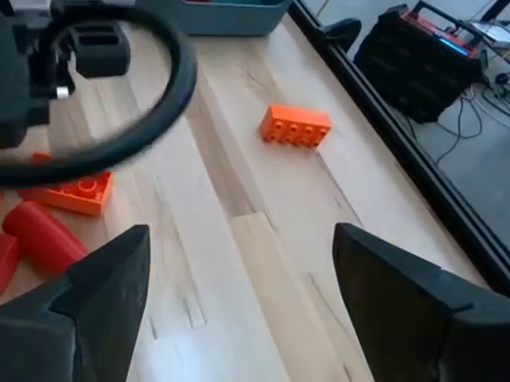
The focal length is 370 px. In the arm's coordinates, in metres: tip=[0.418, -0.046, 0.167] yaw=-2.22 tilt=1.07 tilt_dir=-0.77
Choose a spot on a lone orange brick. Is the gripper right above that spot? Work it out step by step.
Lone orange brick: at (296, 124)
Where the gripper would land: (165, 374)
Gap right in the picture ~ 0.112 m
Gap up in the picture ~ 0.226 m
Picture right, in the arm's axes = (cos(yaw), sin(yaw)) = (cos(-2.22), sin(-2.22)) = (-0.605, -0.797)
Picture up, in the arm's axes = (-sin(yaw), cos(yaw)) = (0.797, -0.605)
Move = gap right * picture right + gap up * picture up = 0.112 * (-0.605, -0.797) + 0.226 * (0.797, -0.605) = (0.112, -0.226) m
New position = tip + move = (0.418, -0.046) + (0.112, -0.226) = (0.530, -0.272) m
Length of the move = sqrt(0.112**2 + (-0.226)**2) = 0.252 m
Lined up (within 0.02 m)? 0.252 >= 0.02, so no
